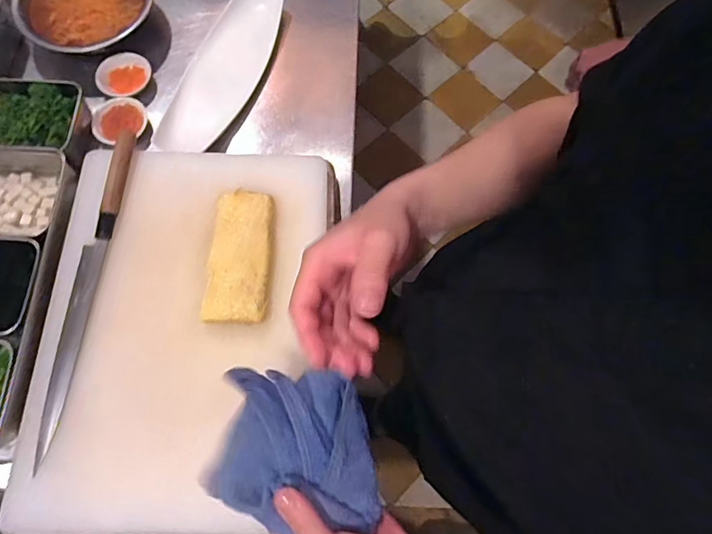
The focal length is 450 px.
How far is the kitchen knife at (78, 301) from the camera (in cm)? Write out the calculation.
Edge pixels: (128, 131), (35, 466)
Physical span across the view: about 38.1 cm
Span in the image = sqrt((128 - 35)^2 + (466 - 131)^2) = 348 px
Depth = focal length * physical span / span in the image = 450 * 38.1 / 348 = 49.3 cm
